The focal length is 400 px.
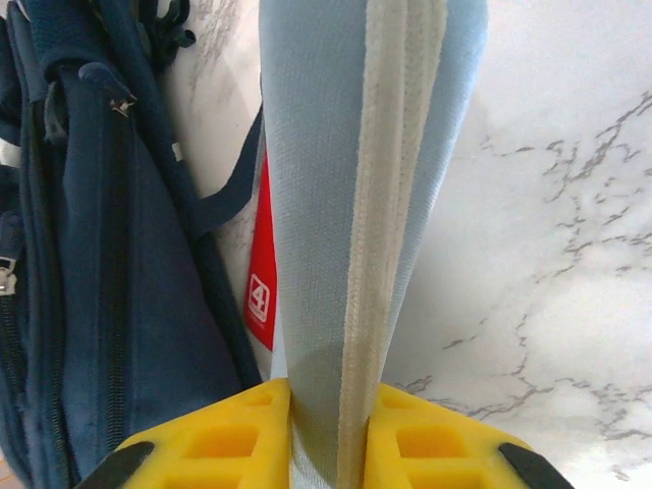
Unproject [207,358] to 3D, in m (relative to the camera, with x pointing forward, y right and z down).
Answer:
(0.205, -0.061, 0.057)

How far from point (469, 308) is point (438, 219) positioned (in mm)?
33

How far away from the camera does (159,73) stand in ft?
0.88

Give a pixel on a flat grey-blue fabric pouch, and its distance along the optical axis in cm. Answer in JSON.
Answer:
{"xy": [357, 153], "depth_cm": 6.6}

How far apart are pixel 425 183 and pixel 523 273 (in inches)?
2.78

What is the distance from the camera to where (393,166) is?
6.7cm

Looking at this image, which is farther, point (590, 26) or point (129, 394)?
point (129, 394)

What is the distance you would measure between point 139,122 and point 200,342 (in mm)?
132

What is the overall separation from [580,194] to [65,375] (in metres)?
0.22

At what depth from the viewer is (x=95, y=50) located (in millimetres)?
225

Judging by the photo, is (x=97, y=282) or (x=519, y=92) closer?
(x=519, y=92)

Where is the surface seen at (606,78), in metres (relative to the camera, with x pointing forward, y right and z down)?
(0.104, 0.074, -0.044)

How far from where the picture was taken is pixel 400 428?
0.228 ft

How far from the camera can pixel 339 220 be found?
6.9 cm

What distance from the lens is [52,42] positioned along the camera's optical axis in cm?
21.9

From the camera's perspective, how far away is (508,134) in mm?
123

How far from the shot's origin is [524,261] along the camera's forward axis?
12.5 cm

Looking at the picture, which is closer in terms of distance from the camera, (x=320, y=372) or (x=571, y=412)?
(x=320, y=372)
